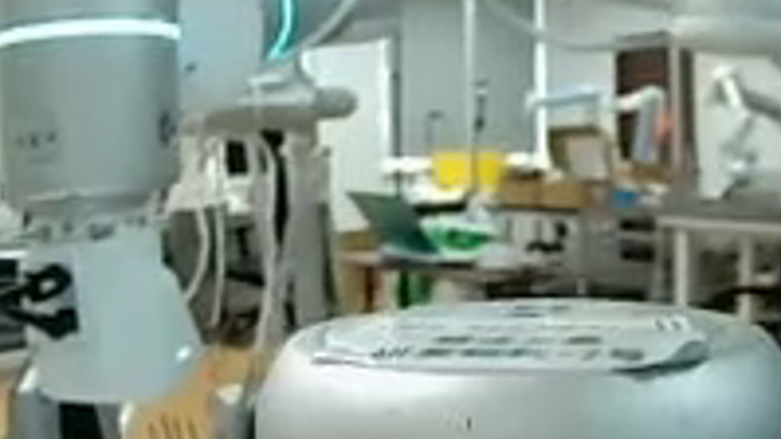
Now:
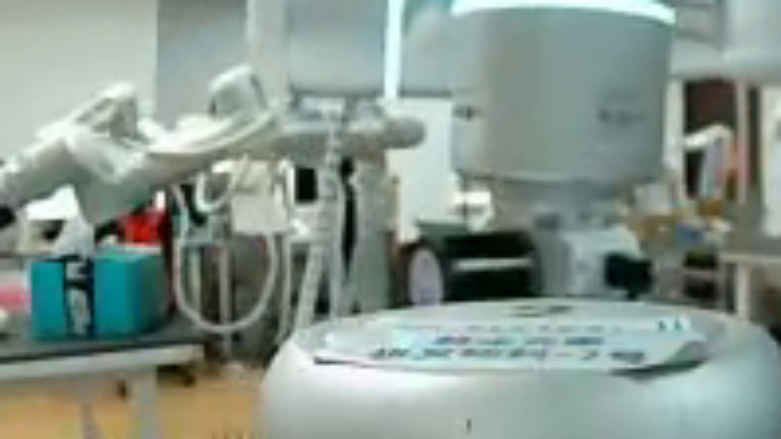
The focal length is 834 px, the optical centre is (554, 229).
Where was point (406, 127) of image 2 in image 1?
[336, 96]
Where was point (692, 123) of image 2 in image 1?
[625, 85]
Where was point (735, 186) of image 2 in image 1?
[670, 147]
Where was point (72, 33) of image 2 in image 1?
out of view
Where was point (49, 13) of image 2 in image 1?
out of view
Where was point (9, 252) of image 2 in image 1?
out of view
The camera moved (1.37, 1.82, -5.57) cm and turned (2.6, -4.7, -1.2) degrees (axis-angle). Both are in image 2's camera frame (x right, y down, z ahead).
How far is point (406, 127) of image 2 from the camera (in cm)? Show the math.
Match in image 1: (336, 96)
Lens distortion: small
With the camera's turn undone = (336, 96) rotated by (-2.6, 4.7, 1.2) degrees = (411, 133)
Shift in y = 133 - 127 = 6 px, too small to triangulate
Depth by eye ≈ 221.0 cm
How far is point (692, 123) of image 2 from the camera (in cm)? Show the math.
Match in image 1: (625, 85)
Lens distortion: small
With the camera's turn undone = (625, 85) rotated by (-2.6, 4.7, 1.2) degrees = (696, 125)
Shift in x = 696 - 692 = 4 px, too small to triangulate
Depth by eye ≈ 612.5 cm
